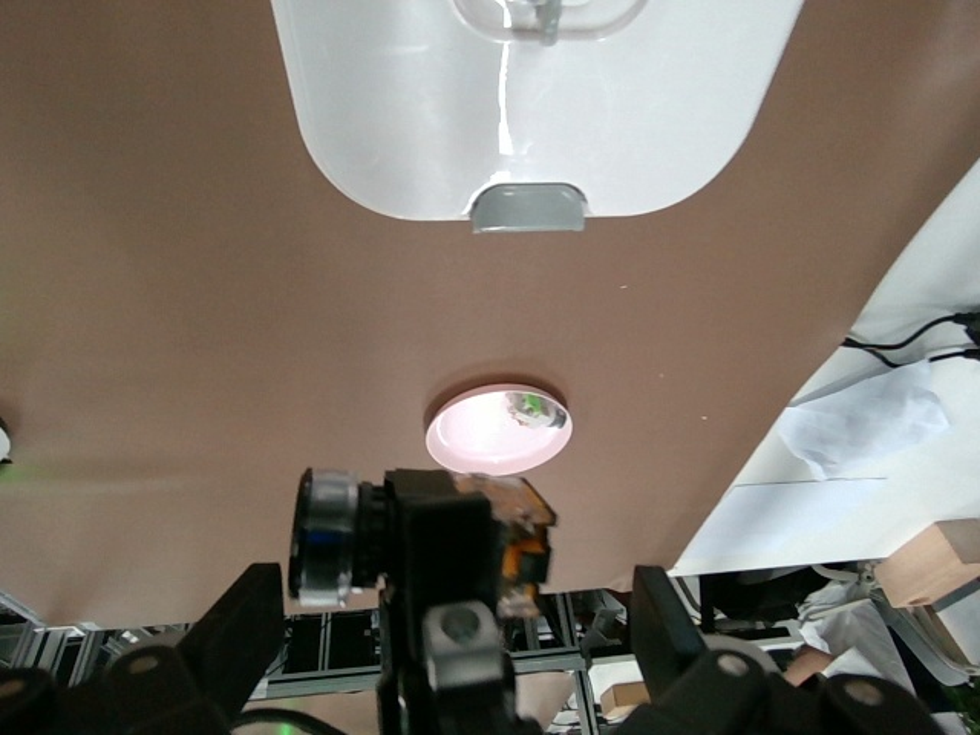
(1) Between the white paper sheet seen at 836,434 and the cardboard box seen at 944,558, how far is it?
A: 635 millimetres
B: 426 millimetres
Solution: A
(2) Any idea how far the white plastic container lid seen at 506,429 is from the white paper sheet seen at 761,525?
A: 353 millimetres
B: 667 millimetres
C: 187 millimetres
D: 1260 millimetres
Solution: B
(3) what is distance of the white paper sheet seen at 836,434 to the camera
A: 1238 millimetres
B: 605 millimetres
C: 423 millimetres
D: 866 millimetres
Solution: D
